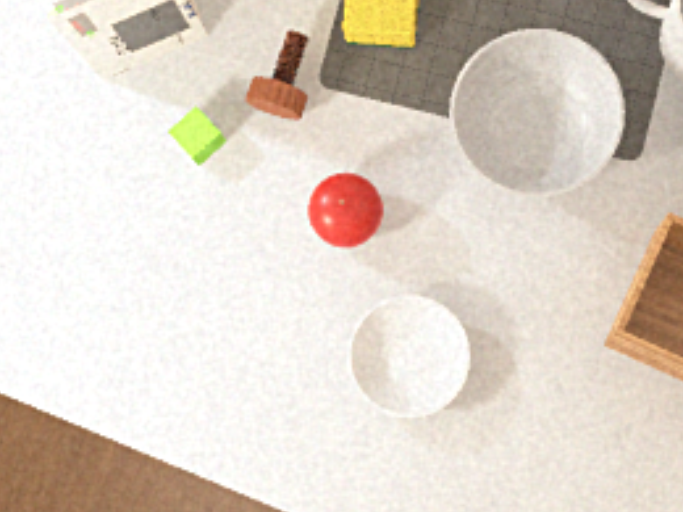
How far off is the surface at 93,174 from whoever took this picture?
1217mm.
what is distance of the surface at 537,127 to the camera
1187mm.
Estimate the distance between the camera and the surface at 440,340.
1167mm.
